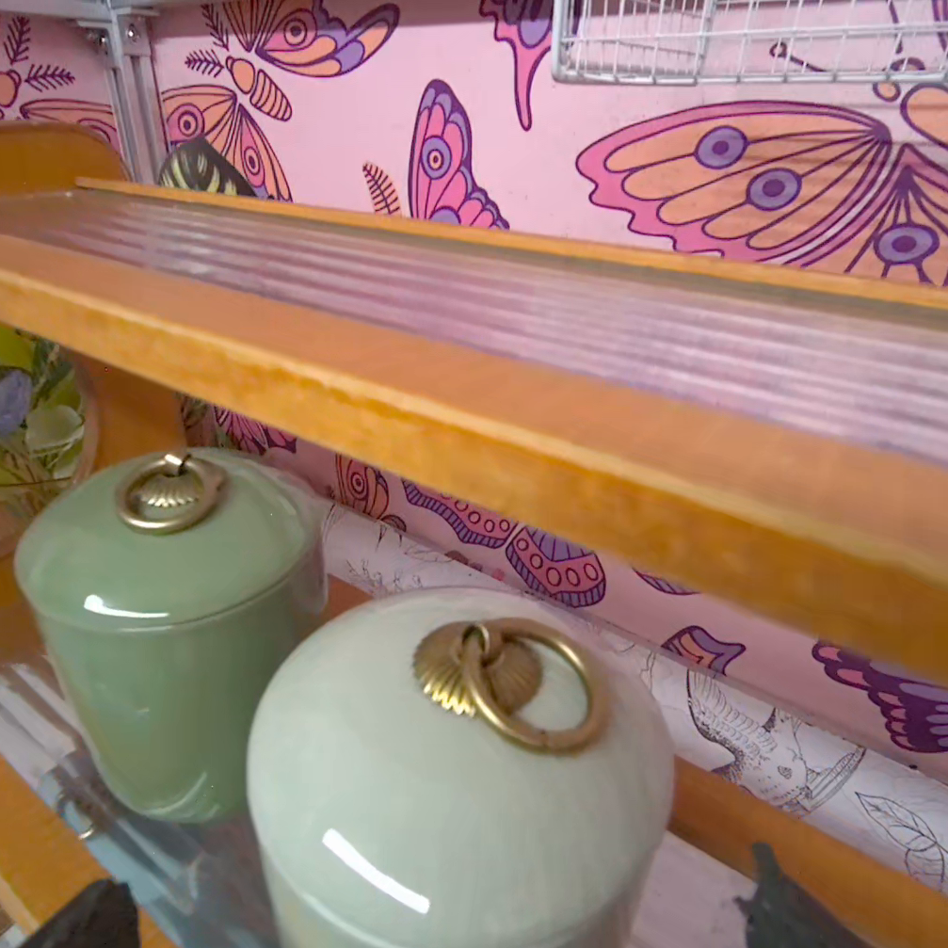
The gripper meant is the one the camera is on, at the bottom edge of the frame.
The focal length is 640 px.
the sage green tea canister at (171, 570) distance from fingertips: 9.3 cm
